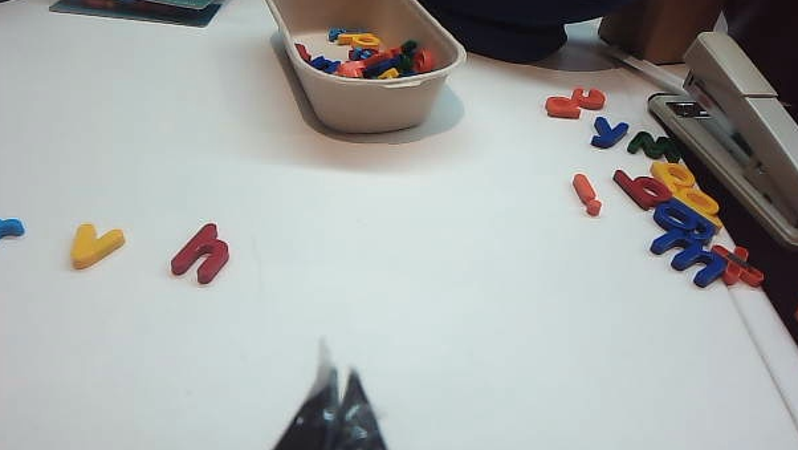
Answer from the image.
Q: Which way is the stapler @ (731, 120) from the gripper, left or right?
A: Hmm, right.
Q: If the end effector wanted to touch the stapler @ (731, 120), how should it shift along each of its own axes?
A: The gripper should go 21.6 cm right, 10.2 cm down and 28.2 cm forward.
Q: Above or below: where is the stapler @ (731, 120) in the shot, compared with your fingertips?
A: In the shot, the stapler @ (731, 120) is above the fingertips.
